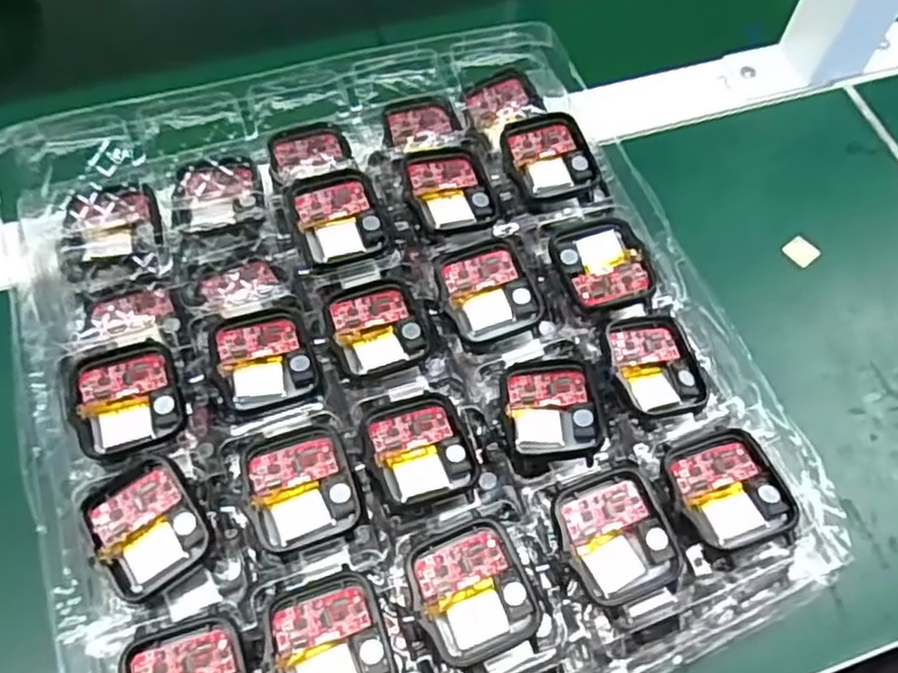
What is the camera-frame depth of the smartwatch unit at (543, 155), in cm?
31.7
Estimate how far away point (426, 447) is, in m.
0.258
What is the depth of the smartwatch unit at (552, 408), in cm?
26.9
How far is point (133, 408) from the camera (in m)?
0.262
